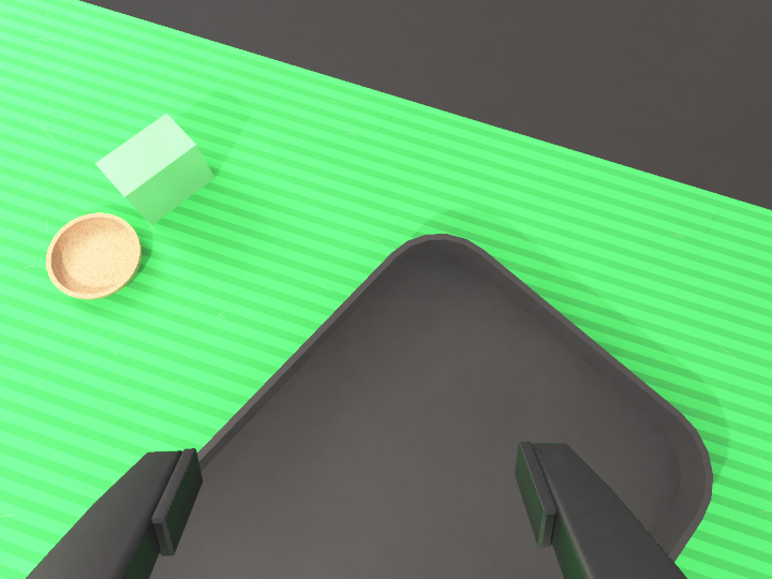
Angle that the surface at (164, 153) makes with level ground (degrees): 0
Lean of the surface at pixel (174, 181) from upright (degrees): 0
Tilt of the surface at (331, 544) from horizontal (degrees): 0
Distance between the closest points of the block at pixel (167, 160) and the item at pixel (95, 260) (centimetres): 1.0
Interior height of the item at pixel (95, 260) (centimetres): 0.7
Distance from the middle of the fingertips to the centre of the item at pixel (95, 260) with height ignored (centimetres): 21.0
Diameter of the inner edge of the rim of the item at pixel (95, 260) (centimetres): 5.2
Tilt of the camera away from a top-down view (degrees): 17
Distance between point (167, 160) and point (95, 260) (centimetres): 8.4
